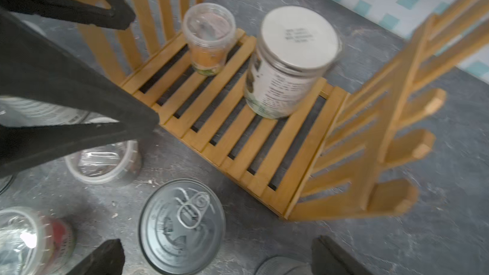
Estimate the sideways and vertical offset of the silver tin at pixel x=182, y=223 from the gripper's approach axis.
Left 1.2in; down 2.1in

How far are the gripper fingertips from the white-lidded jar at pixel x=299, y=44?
8.0in

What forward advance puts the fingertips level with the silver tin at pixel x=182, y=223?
2.5in

